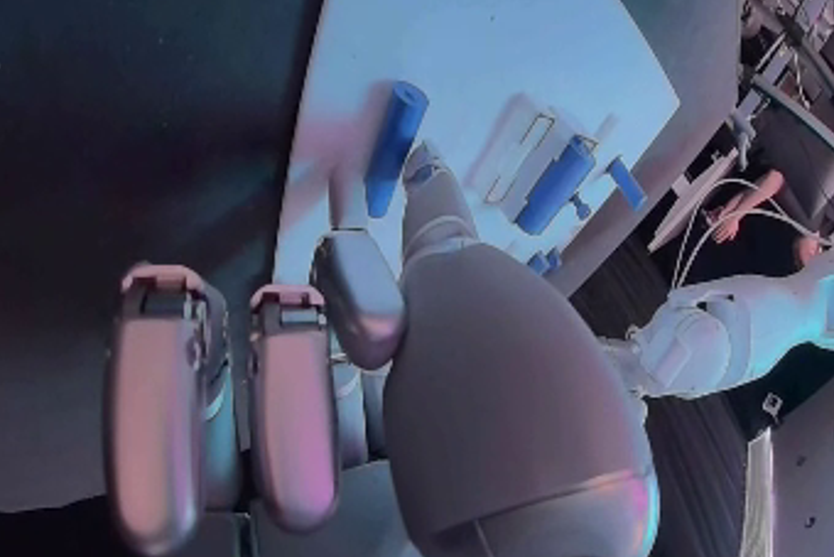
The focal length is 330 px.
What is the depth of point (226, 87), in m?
0.090
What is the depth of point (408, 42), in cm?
10.8
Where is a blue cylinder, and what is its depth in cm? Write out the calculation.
Location: (562, 177)
Edges: (525, 231), (587, 142)
Apparent span = √((587 - 525)² + (231 - 142)²) = 108 px
Real span ≈ 6.2 cm
Depth = focal length · real span / apparent span = 330 · 6.2 / 108 = 18.9 cm
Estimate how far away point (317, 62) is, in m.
0.097
